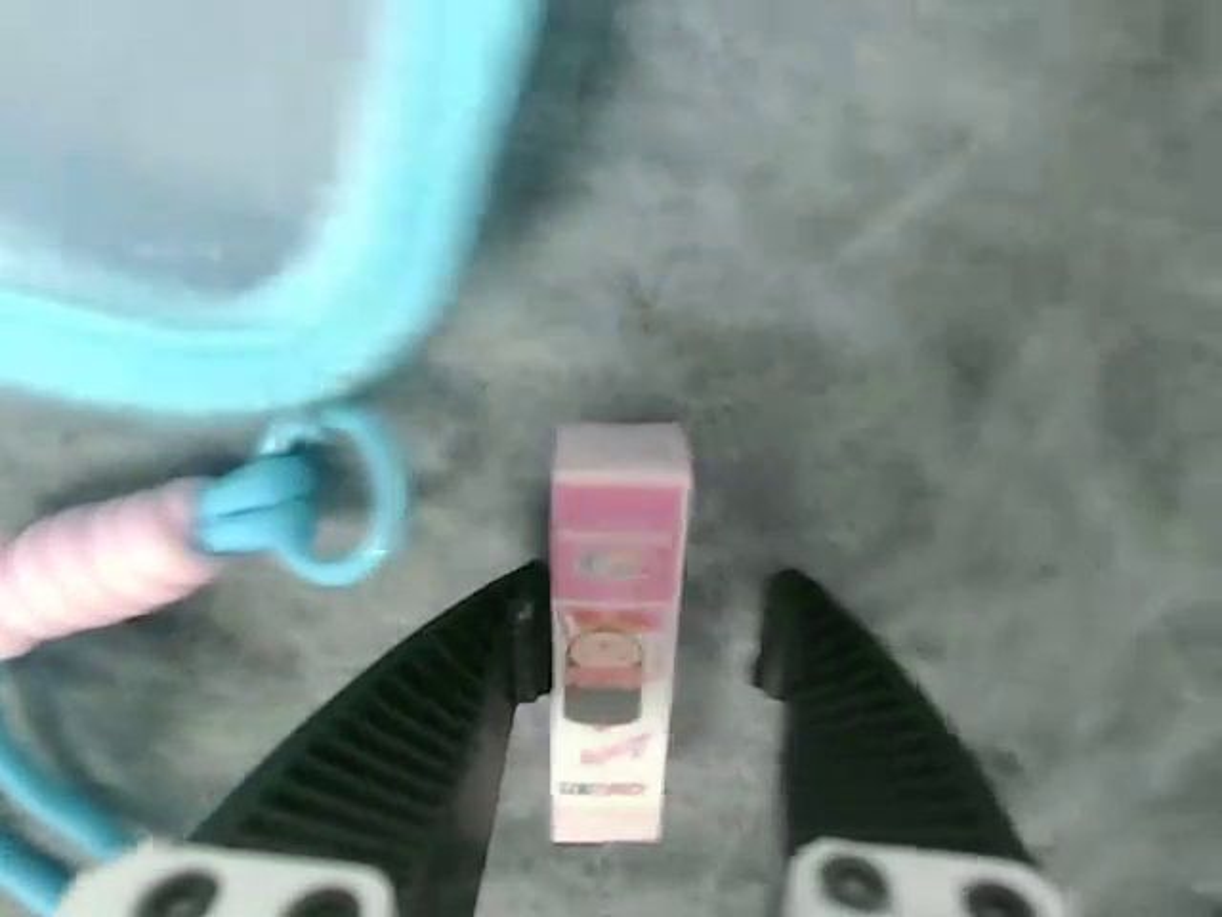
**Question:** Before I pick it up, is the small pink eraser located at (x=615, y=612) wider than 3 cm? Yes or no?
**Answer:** No

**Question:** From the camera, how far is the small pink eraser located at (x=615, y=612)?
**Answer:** 11.2 cm

